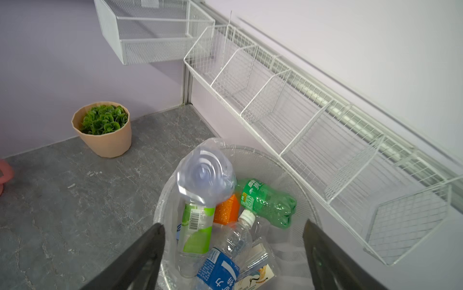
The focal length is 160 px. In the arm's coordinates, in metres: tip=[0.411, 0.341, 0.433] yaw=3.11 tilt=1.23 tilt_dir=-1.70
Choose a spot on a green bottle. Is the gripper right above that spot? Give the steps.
Green bottle: pixel (265, 200)
Spot straight below the gripper: (193, 276)
Offset right in the image ≈ 0.117 m
Offset up in the image ≈ 0.106 m
Image right, in the arm's axes = (cos(yaw), sin(yaw)) = (cos(3.11), sin(3.11)) = (-1.000, 0.032)
Image up, in the arm's axes = (-sin(yaw), cos(yaw)) = (-0.032, -1.000)
Move = offset right × image right + offset up × image up = 0.117 × (-1.000, 0.032) + 0.106 × (-0.032, -1.000) = (-0.120, -0.102) m
Target = tip + move = (0.411, 0.341) + (-0.120, -0.102) = (0.291, 0.239) m
Length of the move = √((-0.120)² + (-0.102)²) = 0.157 m
Lined up (within 0.02 m)? 0.157 ≥ 0.02, so no
